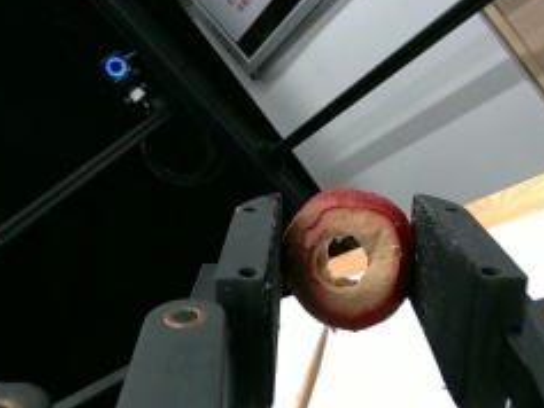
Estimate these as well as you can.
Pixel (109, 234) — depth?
1381 millimeters
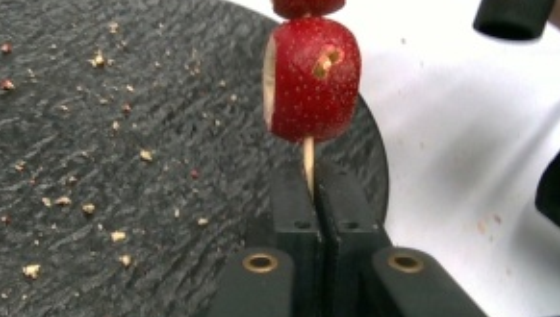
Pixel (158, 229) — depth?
152 millimeters
